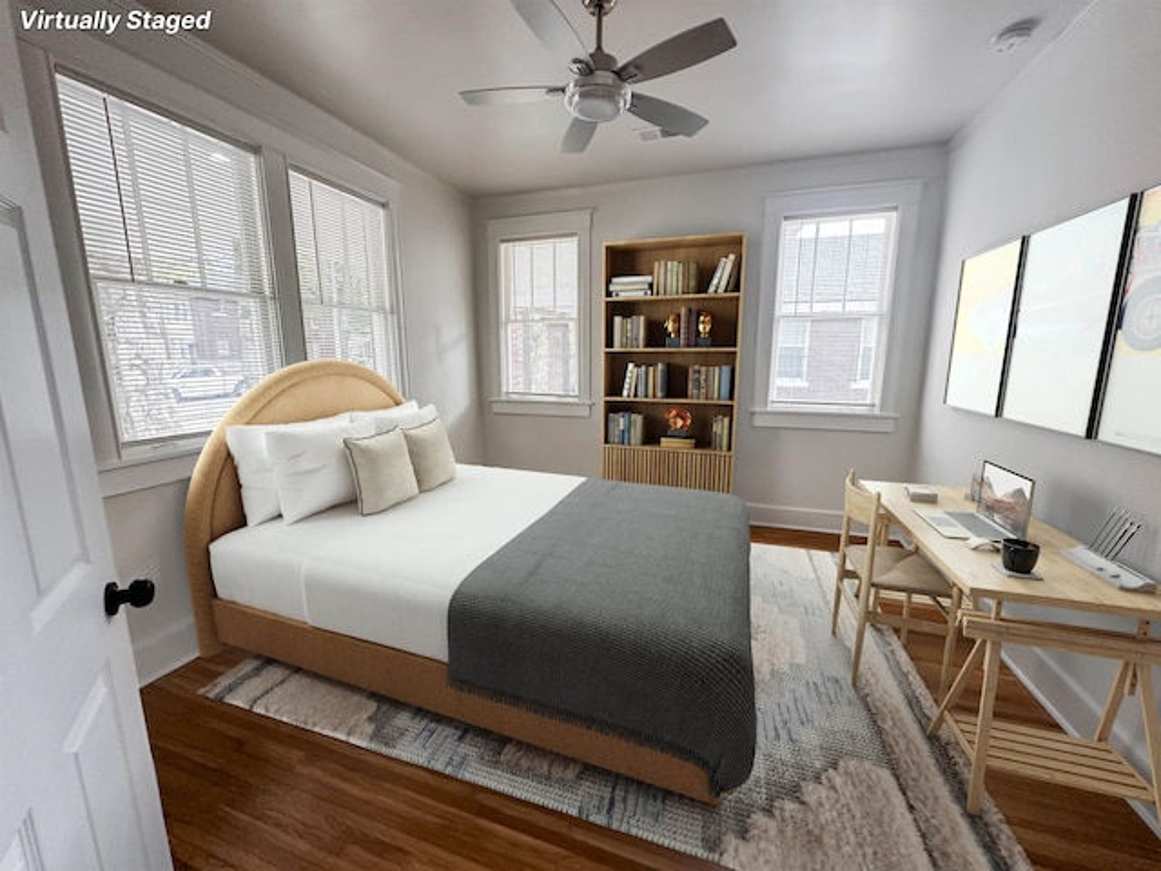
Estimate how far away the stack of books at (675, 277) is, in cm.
349.2
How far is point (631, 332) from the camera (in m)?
3.639
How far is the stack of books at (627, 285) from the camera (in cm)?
356.4
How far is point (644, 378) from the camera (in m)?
3.684
